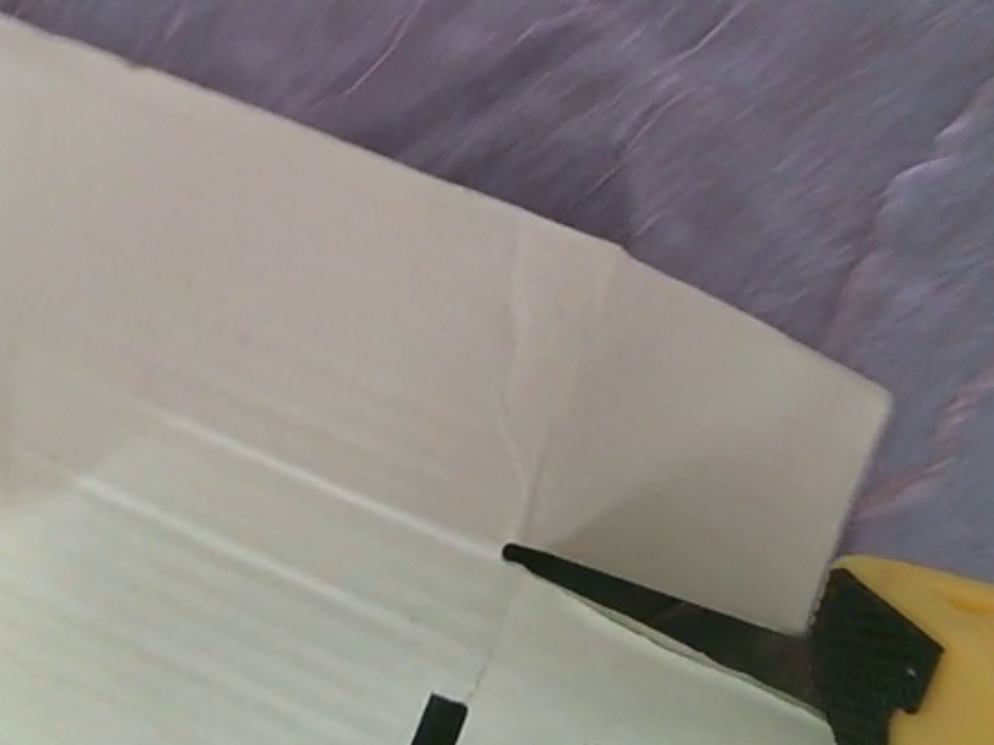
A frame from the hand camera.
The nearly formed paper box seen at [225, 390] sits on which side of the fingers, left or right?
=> left
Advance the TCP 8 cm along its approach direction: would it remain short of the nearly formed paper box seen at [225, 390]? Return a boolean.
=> false
